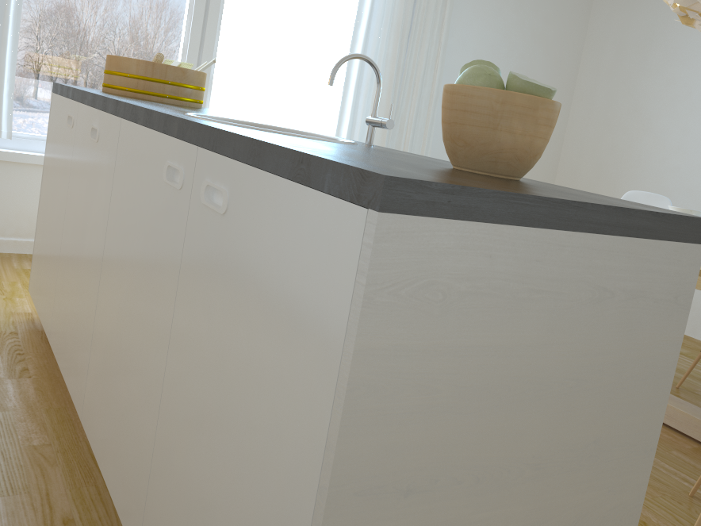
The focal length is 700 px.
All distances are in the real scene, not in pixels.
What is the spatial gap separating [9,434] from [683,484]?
2.13m

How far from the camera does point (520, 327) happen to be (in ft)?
2.95

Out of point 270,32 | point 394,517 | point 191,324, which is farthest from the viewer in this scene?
point 270,32

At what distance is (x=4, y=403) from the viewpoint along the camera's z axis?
2.13m

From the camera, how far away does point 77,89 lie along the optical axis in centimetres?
227

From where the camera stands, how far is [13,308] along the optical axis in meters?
2.95

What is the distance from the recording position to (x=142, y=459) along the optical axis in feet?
4.62

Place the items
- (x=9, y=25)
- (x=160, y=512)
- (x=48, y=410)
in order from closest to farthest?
1. (x=160, y=512)
2. (x=48, y=410)
3. (x=9, y=25)

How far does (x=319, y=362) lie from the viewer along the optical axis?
0.84m

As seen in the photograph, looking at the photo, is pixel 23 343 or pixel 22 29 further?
pixel 22 29

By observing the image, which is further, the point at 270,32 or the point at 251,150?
the point at 270,32

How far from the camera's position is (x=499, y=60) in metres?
5.09

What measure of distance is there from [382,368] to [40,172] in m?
3.44

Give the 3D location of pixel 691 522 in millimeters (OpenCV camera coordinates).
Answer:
(1027, 777, 2167)

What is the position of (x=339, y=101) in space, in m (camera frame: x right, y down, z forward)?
(-0.07, -1.08, 4.63)

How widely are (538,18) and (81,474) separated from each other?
4607 mm

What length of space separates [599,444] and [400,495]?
36 cm

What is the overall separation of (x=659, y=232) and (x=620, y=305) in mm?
119

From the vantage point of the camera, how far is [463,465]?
91 centimetres

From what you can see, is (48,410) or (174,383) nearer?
(174,383)

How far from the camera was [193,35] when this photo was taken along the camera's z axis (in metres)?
4.00

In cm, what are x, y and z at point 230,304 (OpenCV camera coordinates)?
(-18, 6, 107)

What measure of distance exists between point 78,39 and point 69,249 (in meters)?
2.02
